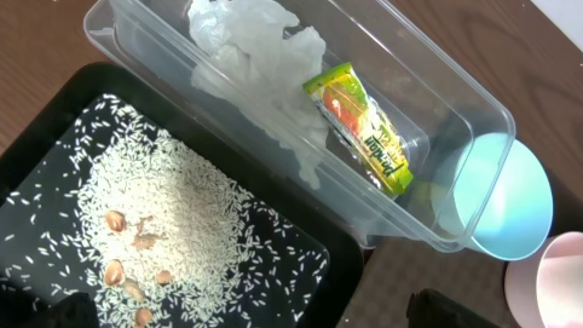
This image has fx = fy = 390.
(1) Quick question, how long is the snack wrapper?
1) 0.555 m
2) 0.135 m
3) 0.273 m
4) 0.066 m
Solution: 2)
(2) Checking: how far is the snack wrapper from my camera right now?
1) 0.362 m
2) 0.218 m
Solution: 1)
